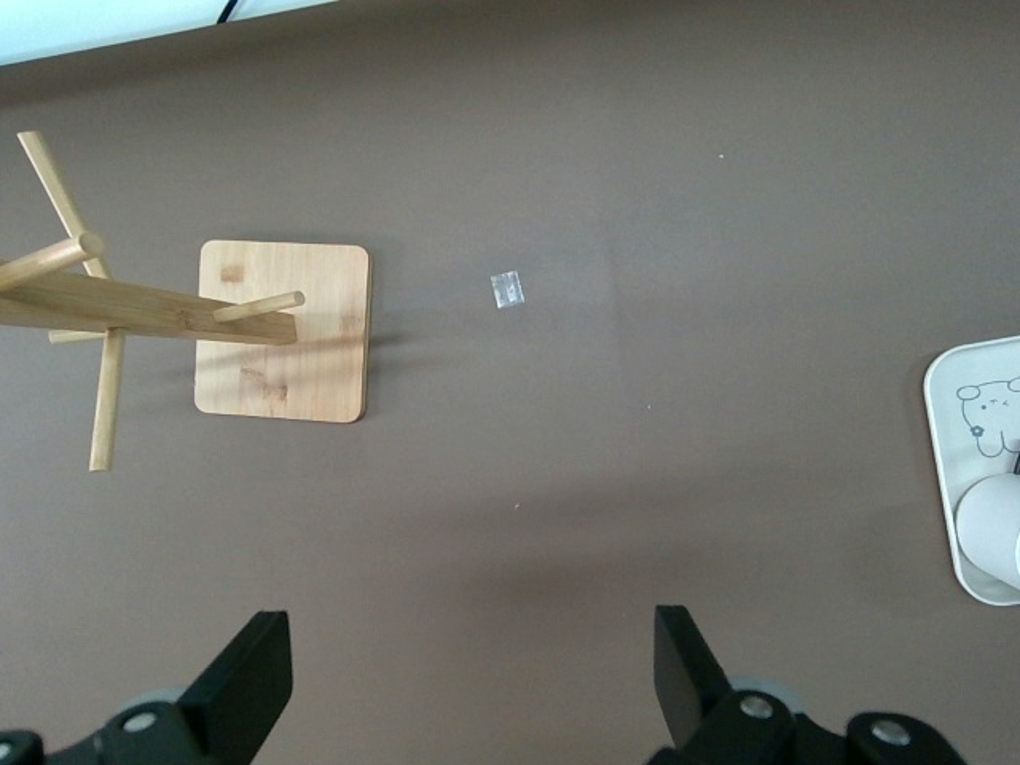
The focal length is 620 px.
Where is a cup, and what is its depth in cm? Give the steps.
Pixel: (992, 536)
Edge pixels: (987, 478), (987, 574)
Apparent span = 574 - 478 = 96 px
True span: about 7.8 cm
Distance = focal length * true span / apparent span = 620 * 7.8 / 96 = 50.4 cm
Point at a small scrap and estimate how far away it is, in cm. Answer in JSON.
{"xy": [506, 289], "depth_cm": 54.6}
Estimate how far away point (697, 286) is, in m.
0.531
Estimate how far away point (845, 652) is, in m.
0.528
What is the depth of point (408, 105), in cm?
55.0
